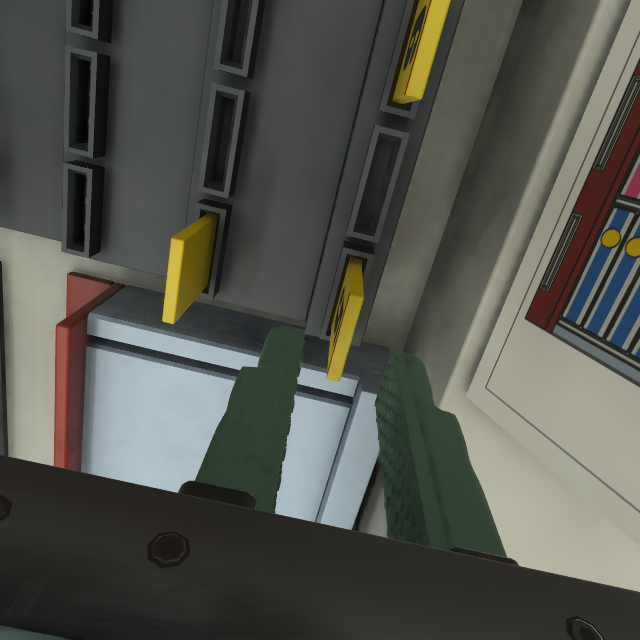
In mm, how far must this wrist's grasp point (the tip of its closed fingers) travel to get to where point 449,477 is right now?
60

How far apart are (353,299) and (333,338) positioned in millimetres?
29

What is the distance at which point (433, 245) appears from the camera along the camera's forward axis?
0.282 meters

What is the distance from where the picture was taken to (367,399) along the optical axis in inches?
10.01

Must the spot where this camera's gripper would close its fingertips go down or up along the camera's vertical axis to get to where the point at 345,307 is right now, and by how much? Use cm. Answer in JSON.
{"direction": "up", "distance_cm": 1.9}

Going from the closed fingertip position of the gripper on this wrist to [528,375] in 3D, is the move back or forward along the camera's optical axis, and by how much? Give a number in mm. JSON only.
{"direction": "forward", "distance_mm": 22}

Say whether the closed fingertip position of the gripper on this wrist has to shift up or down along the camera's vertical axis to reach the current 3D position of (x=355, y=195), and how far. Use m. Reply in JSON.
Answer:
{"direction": "up", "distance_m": 0.066}

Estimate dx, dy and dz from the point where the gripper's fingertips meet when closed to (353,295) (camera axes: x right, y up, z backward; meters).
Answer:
(0.005, 0.023, -0.009)

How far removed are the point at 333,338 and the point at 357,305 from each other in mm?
28

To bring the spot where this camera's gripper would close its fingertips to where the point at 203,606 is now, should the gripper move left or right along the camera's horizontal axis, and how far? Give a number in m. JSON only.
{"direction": "left", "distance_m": 0.019}

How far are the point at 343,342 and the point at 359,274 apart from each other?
0.031m

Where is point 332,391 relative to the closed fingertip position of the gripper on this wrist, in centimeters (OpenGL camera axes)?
(0.0, -2.5, -11.6)

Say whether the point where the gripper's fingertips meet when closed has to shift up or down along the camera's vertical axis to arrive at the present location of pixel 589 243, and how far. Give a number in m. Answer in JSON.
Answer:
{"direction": "up", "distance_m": 0.039}

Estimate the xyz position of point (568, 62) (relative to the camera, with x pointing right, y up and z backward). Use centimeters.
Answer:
(8.4, 8.7, -16.2)

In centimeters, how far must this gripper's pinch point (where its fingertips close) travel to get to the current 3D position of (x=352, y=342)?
7.6

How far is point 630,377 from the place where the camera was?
0.143 meters

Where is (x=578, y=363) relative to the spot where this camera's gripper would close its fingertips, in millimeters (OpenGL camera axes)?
(78, 0, -6)

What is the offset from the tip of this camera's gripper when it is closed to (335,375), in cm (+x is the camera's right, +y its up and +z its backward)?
(-0.1, -0.5, -2.1)

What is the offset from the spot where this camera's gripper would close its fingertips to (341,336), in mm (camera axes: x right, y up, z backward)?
(1, 9, -15)

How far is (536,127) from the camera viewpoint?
0.176 meters
